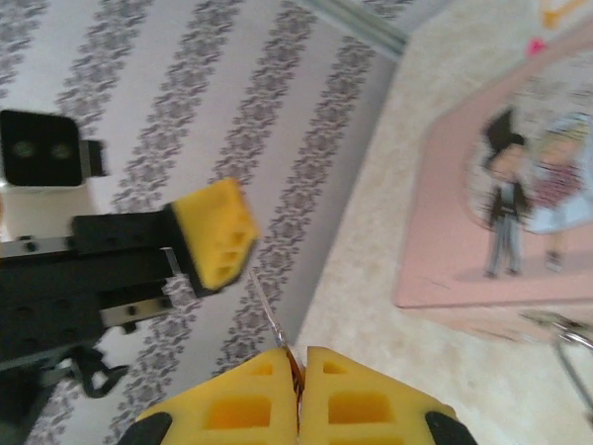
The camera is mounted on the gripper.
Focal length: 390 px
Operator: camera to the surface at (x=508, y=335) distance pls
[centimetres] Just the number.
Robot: 27.5
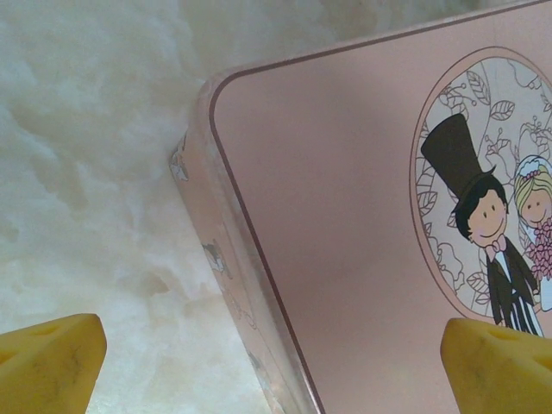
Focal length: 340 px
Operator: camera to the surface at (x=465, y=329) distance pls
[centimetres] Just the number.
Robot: 8.4
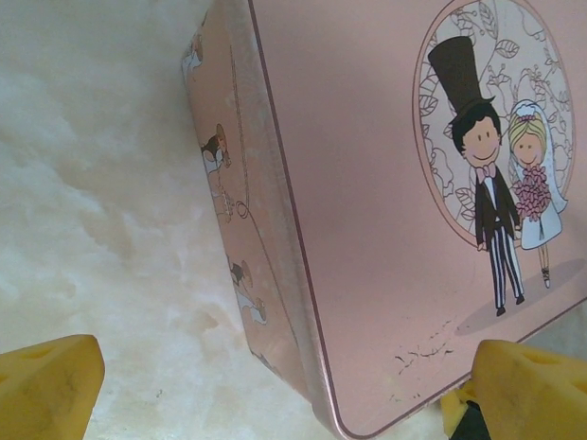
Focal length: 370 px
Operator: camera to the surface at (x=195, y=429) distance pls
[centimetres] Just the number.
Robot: 18.8
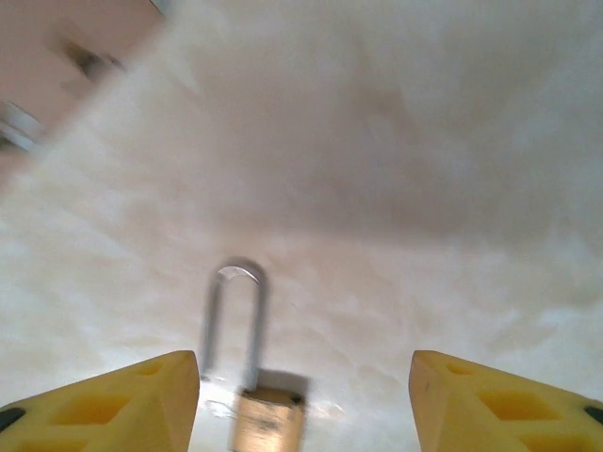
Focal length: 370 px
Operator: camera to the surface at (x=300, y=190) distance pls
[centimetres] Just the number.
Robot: 15.7
